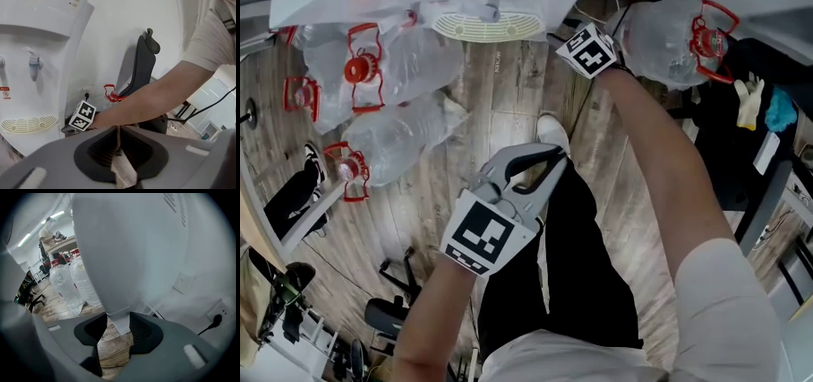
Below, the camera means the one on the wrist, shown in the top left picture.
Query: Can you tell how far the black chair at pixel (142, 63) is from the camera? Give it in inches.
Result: About 25.3 in.
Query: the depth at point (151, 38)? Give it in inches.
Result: About 23.3 in.
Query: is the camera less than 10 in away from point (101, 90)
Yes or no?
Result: No.
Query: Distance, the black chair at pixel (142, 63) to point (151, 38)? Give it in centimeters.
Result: About 28.1 cm.
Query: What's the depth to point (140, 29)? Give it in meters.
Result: About 0.544 m.
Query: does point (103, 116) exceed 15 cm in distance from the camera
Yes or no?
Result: Yes.
